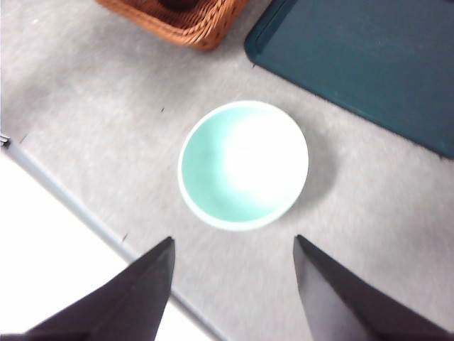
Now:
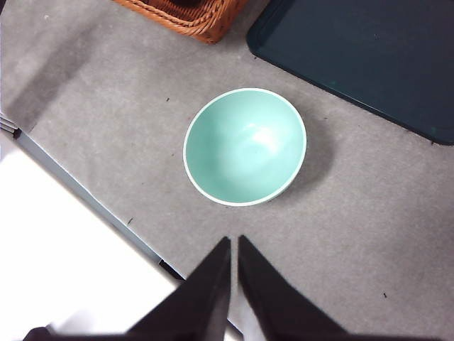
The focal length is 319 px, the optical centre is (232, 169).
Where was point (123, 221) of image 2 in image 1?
[117, 237]
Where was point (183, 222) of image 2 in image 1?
[180, 240]
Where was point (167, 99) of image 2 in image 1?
[162, 110]
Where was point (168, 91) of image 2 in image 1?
[163, 101]
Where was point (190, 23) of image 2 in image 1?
[184, 32]
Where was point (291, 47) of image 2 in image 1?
[291, 55]
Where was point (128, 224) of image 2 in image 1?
[122, 240]
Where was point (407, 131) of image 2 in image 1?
[414, 145]
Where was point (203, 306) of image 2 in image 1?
on the gripper
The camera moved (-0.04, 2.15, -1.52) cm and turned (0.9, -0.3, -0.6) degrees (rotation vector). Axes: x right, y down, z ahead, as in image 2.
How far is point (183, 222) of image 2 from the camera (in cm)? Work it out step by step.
Same point in image 1: (180, 240)
Lens distortion: small
Without the rotation = (180, 240) rotated by (-0.9, 0.3, 0.6) degrees = (181, 245)
Parallax in y = 245 - 222 = 23 px
Pixels from centre = 245 - 169 = 76 px
Depth = (focal length × move down - pixels from centre × move ahead) / parallax = (319 × 2.15 - 76 × (-1.52)) / 23 = (685.85 - (-115.52)) / 23 = 801.37 / 23 = 34.8 cm
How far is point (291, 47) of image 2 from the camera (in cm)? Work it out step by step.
Same point in image 1: (291, 55)
Lens distortion: small
Without the rotation = (291, 55) rotated by (-0.9, 0.3, 0.6) degrees = (294, 61)
Parallax in y = 61 - 47 = 14 px
Pixels from centre = 61 - 169 = -108 px
Depth = (focal length × move down - pixels from centre × move ahead) / parallax = (319 × 2.15 - (-108) × (-1.52)) / 14 = (685.85 - 164.16) / 14 = 521.69 / 14 = 37.3 cm
